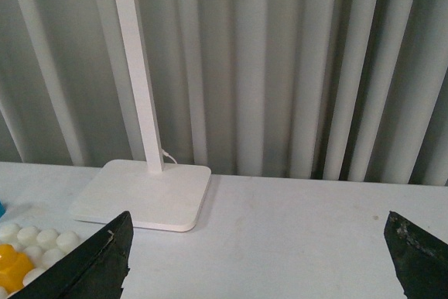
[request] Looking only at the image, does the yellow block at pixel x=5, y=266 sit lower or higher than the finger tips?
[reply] Lower.
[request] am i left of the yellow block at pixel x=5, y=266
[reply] No.
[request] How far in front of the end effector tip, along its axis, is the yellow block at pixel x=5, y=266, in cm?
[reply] Approximately 15.3 centimeters.
